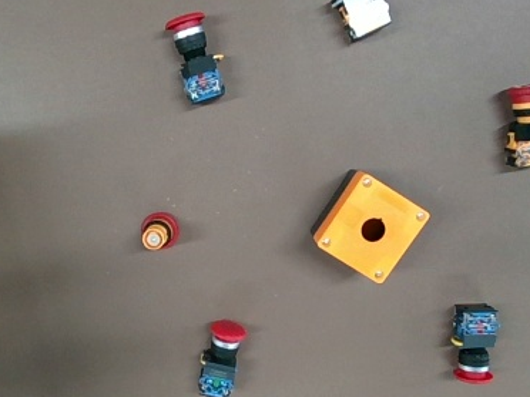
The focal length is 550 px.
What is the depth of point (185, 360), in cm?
60.3
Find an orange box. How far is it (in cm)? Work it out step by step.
Position in the image: (368, 226)
Edges: (345, 263), (392, 189)
Size in the image = sqrt((392 - 345)^2 + (263 - 189)^2) = 88 px
Physical size ≈ 7.7 cm
Distance = focal length * physical size / size in the image = 550 * 7.7 / 88 = 48.1 cm
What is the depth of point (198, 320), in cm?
59.2
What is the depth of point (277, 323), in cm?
58.8
